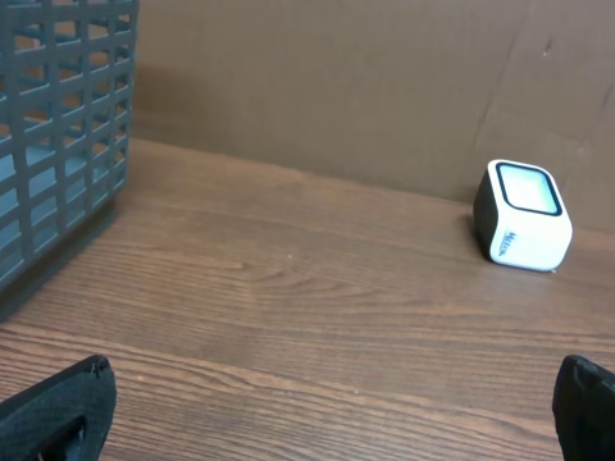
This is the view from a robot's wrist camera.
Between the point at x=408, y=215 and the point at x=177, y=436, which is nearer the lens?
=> The point at x=177, y=436
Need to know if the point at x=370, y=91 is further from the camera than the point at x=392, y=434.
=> Yep
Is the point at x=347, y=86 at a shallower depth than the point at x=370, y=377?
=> Nope
